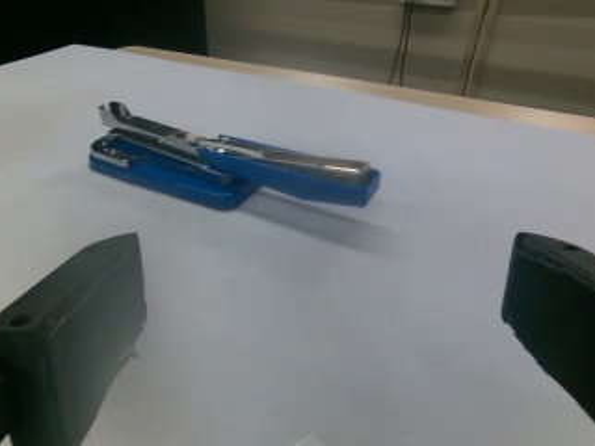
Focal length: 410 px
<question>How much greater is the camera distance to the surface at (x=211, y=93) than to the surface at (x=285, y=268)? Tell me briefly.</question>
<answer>Around 20.5cm deeper.</answer>
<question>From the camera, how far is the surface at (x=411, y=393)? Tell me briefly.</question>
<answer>Somewhere near 15.8cm.</answer>
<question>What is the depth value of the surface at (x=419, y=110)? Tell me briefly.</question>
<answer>38.1cm.</answer>
